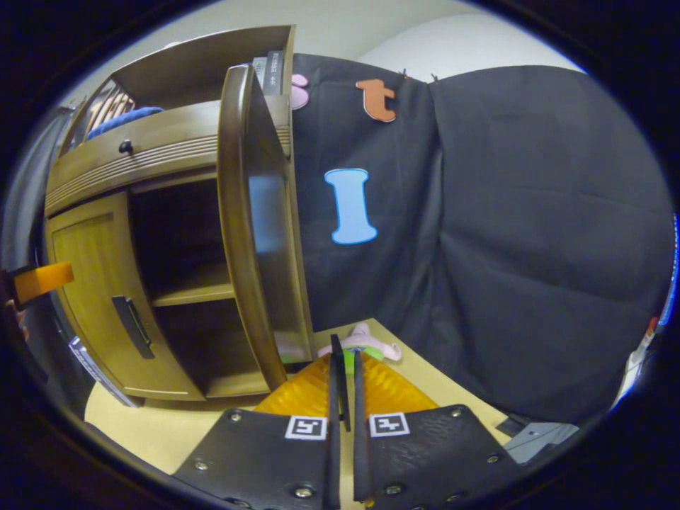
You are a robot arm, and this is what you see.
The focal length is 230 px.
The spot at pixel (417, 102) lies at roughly eighty-three centimetres from the camera.
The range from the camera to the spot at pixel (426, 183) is ninety centimetres.
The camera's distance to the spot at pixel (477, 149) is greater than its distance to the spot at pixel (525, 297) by twelve centimetres.
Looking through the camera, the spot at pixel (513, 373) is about sixty centimetres away.
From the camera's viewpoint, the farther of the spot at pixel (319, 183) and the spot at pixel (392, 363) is the spot at pixel (319, 183).
